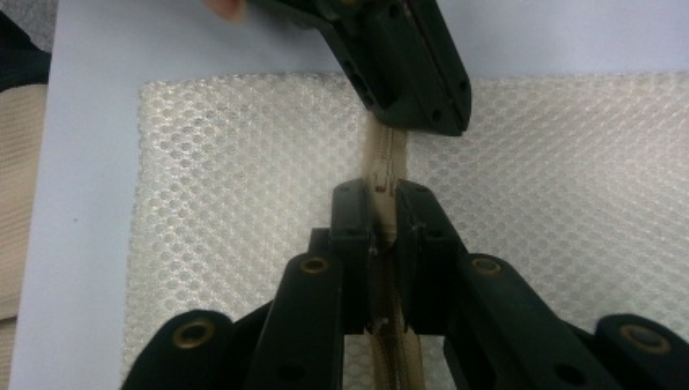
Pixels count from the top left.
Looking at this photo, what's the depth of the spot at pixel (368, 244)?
7.1 centimetres

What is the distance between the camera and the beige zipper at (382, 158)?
10.1 centimetres

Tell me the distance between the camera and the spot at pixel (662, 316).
10.9 centimetres

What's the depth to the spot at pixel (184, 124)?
11.9 centimetres

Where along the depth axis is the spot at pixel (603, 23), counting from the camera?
12.9 centimetres

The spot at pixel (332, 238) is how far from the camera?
7.1 centimetres

